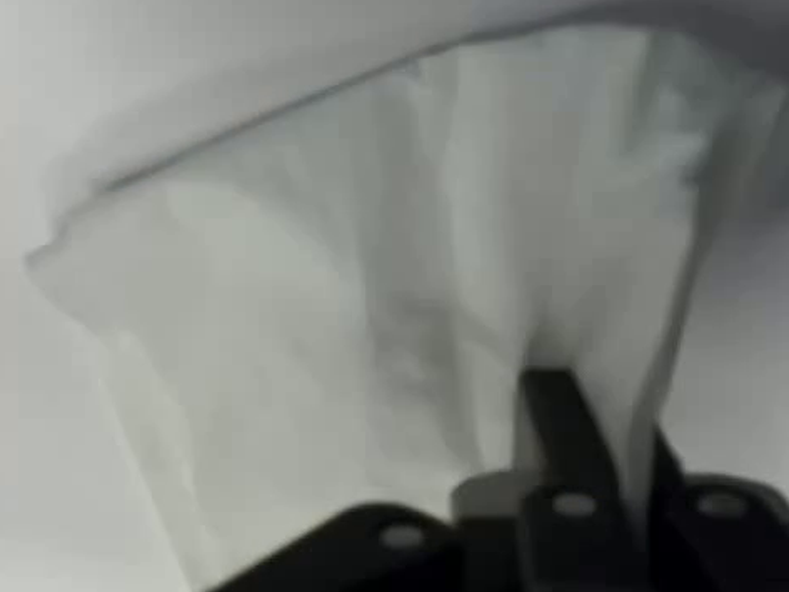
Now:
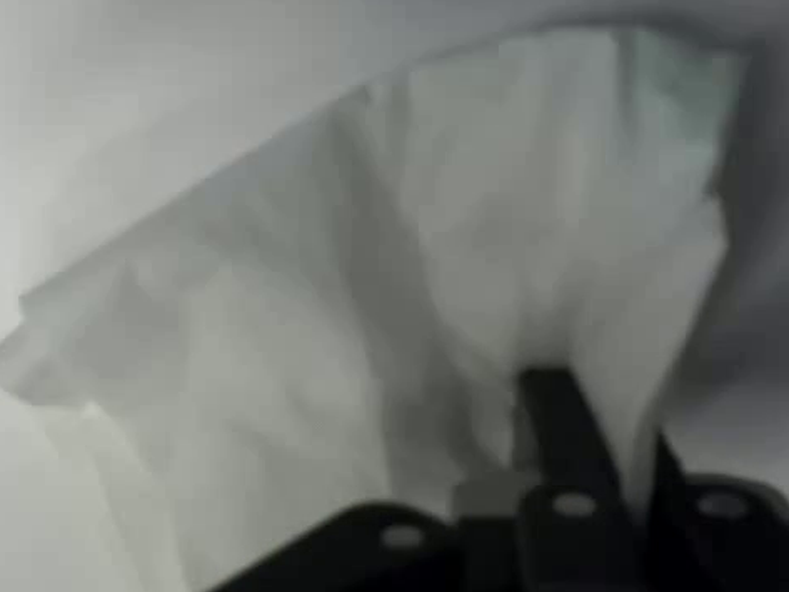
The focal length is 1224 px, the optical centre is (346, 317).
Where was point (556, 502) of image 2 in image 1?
on the gripper
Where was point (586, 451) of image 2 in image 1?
on the gripper
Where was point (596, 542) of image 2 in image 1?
on the gripper
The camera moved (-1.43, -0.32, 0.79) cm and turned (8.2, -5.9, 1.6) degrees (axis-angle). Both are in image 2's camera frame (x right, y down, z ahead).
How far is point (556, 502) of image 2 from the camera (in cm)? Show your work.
Same point in image 1: it moves with the camera, so can't triangulate
Depth by eye ≈ 12.8 cm
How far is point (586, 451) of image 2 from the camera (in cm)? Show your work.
Same point in image 1: it moves with the camera, so can't triangulate
Depth by eye ≈ 14.2 cm
